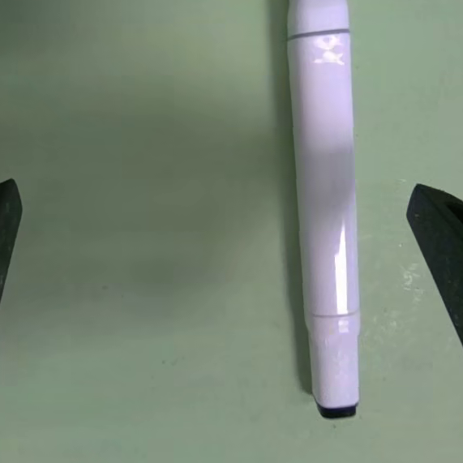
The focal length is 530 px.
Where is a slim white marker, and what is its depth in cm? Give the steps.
Pixel: (324, 186)
Edges: (296, 169), (354, 166)
Apparent span = sqrt((354 - 296)**2 + (169 - 166)**2) = 58 px
Physical span ~ 1.7 cm
Depth = focal length * physical span / apparent span = 530 * 1.7 / 58 = 15.5 cm
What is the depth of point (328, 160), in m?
0.151
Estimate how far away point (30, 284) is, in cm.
16.9
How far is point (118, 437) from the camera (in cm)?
18.1
